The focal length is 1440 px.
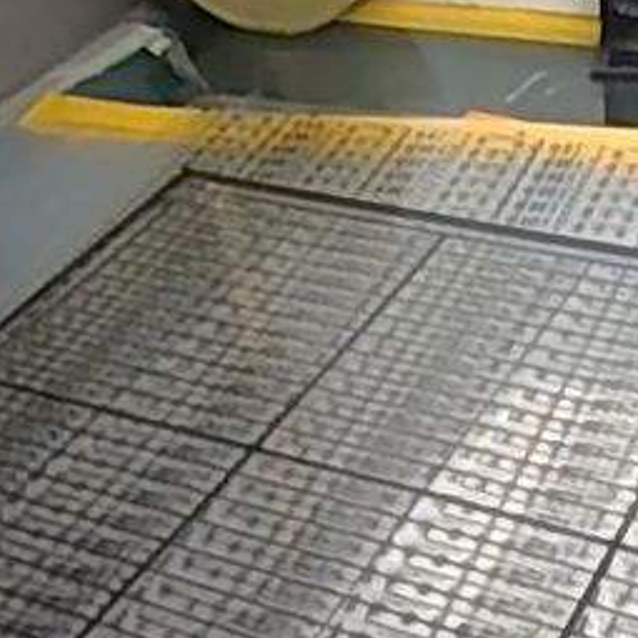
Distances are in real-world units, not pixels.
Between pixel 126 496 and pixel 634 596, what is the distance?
16.2 cm

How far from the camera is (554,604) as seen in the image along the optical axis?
0.387 metres

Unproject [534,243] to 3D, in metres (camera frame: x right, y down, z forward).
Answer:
(0.082, -0.029, 0.543)

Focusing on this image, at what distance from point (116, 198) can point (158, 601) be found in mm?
249

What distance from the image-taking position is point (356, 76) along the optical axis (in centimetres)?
81.4

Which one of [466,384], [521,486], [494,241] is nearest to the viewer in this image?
[521,486]

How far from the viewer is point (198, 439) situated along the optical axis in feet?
1.568

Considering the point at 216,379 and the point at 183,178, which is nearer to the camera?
the point at 216,379

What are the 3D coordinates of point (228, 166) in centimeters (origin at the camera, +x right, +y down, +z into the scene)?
(-3.9, -6.7, 62.9)

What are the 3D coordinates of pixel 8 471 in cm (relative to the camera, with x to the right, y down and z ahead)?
(-9.9, 4.9, 47.8)

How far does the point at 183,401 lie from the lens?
49.7cm

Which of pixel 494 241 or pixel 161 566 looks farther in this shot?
pixel 494 241

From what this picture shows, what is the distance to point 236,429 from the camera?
1.570 feet

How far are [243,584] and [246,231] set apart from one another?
199mm

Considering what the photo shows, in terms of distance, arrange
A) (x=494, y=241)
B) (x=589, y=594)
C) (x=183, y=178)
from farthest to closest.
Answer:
(x=183, y=178)
(x=494, y=241)
(x=589, y=594)

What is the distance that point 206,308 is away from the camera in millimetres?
542

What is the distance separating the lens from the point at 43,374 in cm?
52.3

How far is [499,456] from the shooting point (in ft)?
1.450

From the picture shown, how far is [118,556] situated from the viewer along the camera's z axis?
0.434 meters

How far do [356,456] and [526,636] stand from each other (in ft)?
0.314

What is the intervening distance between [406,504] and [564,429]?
0.186 ft

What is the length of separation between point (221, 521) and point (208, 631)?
0.044 metres

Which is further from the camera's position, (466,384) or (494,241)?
(494,241)
